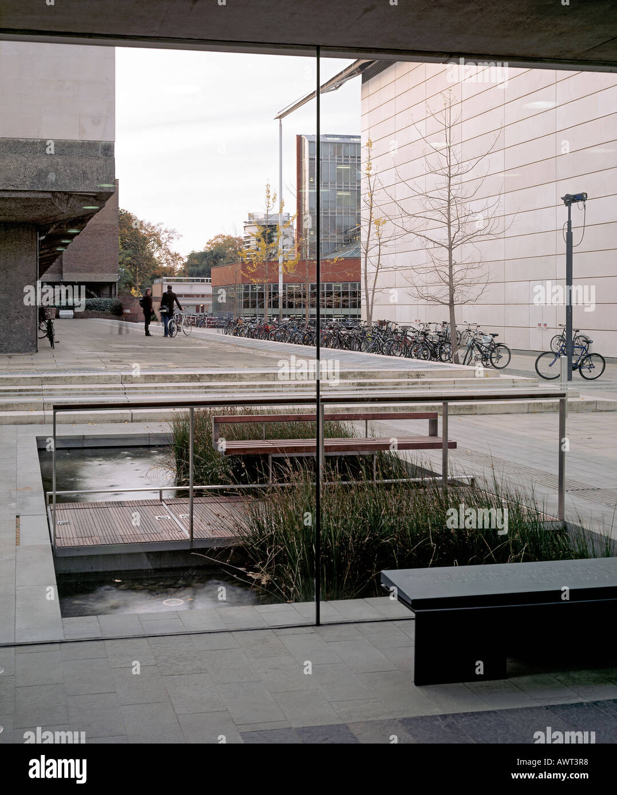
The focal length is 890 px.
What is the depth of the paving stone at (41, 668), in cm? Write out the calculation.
Opposite edges: (15, 668), (63, 668)
Real span ≈ 19.2 cm
Span in pixels = 63 - 15 = 48 px
Distance from the camera = focal length * real span / span in pixels = 890 * 19.2 / 48 = 356.0 cm
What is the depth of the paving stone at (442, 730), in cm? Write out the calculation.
Opposite edges: (401, 724), (473, 724)
Real span ≈ 24.7 cm
Span in pixels = 473 - 401 = 72 px
Distance from the camera = focal length * real span / span in pixels = 890 * 24.7 / 72 = 305.3 cm
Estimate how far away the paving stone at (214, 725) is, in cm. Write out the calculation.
Opposite edges: (178, 740), (242, 739)
Real span ≈ 21.8 cm
Span in pixels = sqrt((242 - 178)^2 + (740 - 739)^2) = 64 px
Distance from the camera = focal length * real span / span in pixels = 890 * 21.8 / 64 = 303.2 cm
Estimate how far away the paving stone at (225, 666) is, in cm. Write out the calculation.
Opposite edges: (199, 672), (257, 672)
Real span ≈ 23.7 cm
Span in pixels = 257 - 199 = 58 px
Distance from the camera = focal length * real span / span in pixels = 890 * 23.7 / 58 = 363.7 cm
